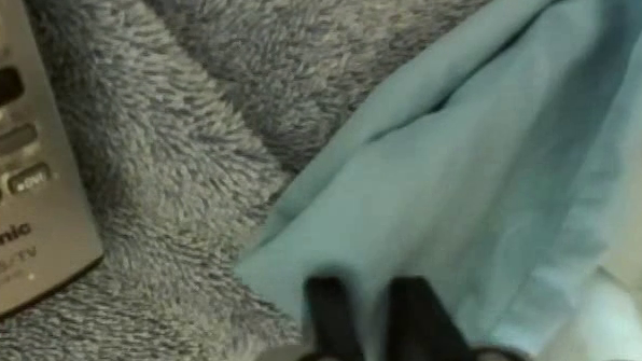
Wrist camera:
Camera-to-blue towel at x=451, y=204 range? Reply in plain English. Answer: Relative to the camera, the blue towel at x=451, y=204 sits at a depth of 18.6 cm.
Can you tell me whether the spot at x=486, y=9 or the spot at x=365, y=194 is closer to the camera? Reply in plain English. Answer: In this photo, of the spot at x=486, y=9 and the spot at x=365, y=194, the one closer to the camera is the spot at x=365, y=194.
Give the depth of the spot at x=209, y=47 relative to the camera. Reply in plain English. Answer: From where the picture was taken, the spot at x=209, y=47 is about 18.1 cm away.
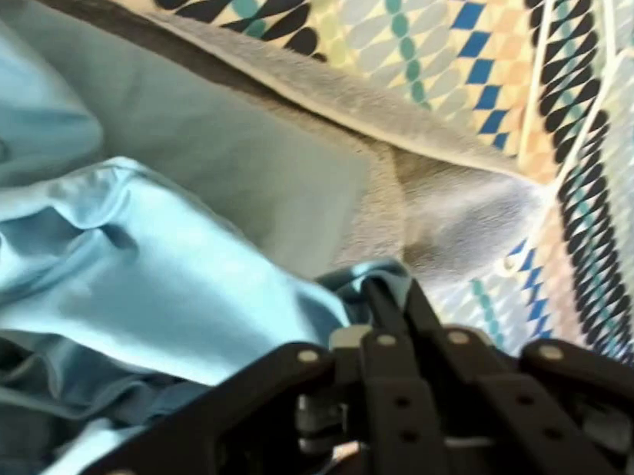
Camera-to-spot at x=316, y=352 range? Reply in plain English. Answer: Relative to the camera, the spot at x=316, y=352 sits at a depth of 12.1 cm.
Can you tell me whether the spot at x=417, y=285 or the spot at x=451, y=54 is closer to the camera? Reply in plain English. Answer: In this photo, of the spot at x=417, y=285 and the spot at x=451, y=54, the one closer to the camera is the spot at x=417, y=285.
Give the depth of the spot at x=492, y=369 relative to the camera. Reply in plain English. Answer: From where the picture was taken, the spot at x=492, y=369 is about 11.7 cm away.
